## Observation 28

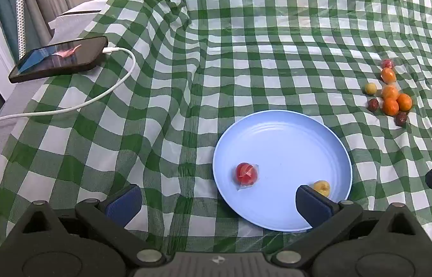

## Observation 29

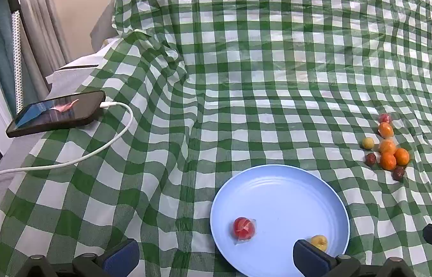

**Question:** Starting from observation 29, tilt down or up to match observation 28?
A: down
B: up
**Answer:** A: down

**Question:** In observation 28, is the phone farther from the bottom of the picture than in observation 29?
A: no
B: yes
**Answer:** B: yes

